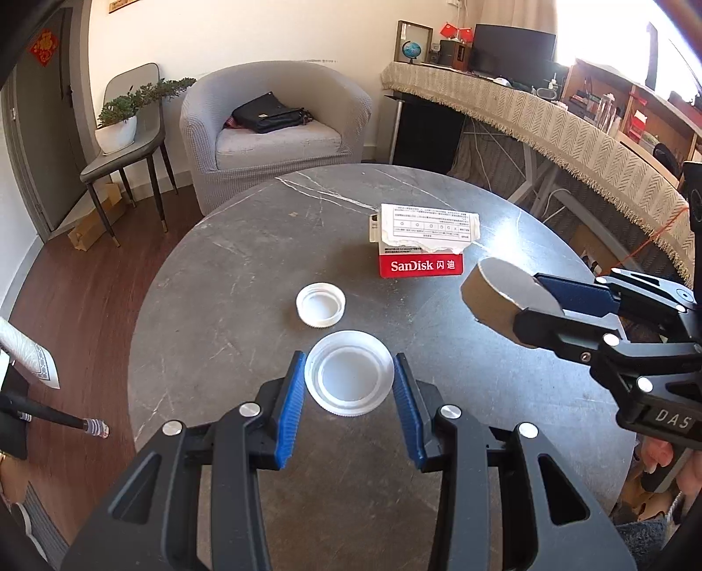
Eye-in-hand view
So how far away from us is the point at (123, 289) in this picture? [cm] 79.4 centimeters
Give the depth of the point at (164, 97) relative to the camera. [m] 0.827 meters
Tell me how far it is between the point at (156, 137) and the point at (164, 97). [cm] 28.5 centimeters
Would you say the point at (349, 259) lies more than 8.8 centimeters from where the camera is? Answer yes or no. yes
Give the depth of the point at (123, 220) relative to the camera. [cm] 109.6 centimeters
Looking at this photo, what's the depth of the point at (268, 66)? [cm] 94.5 centimeters
